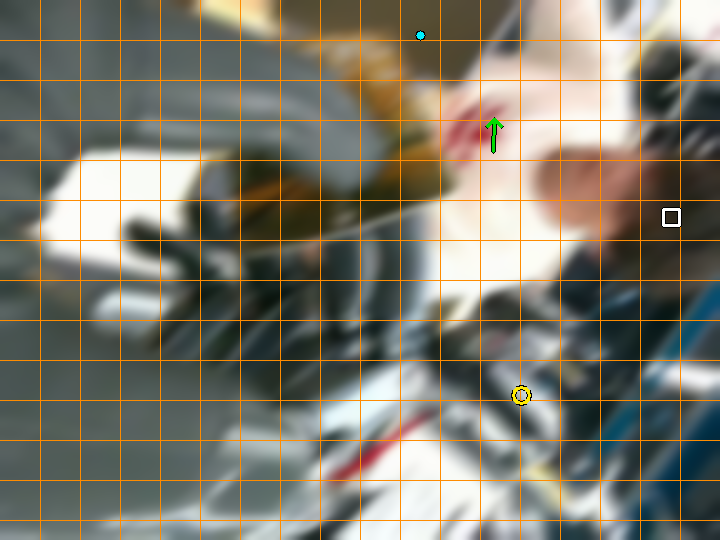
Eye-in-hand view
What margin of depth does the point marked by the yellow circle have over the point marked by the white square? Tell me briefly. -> Estimated 136.1 cm.
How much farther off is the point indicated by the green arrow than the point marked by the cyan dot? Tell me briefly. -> Roughly 48.3 cm farther from the camera.
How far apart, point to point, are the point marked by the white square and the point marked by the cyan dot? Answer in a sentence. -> The distance is about 44.8 cm.
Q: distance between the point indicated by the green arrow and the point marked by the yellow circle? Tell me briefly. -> Roughly 143.5 cm in a straight line.
